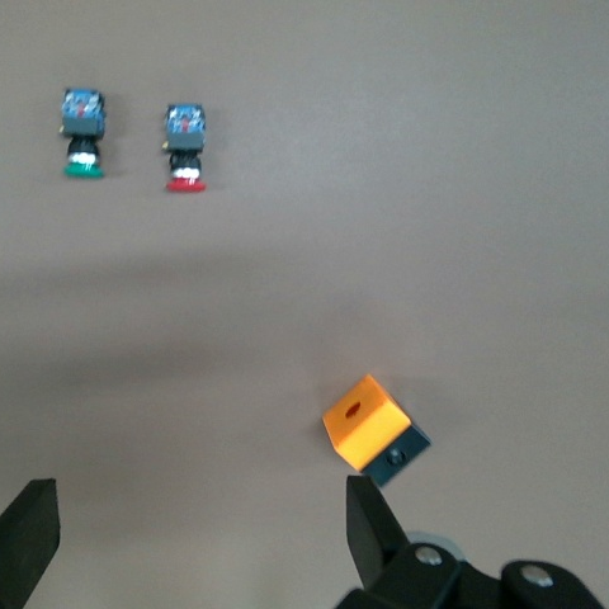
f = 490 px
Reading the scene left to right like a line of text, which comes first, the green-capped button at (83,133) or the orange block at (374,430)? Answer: the green-capped button
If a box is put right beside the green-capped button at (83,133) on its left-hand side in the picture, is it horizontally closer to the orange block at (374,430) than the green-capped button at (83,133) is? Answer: no
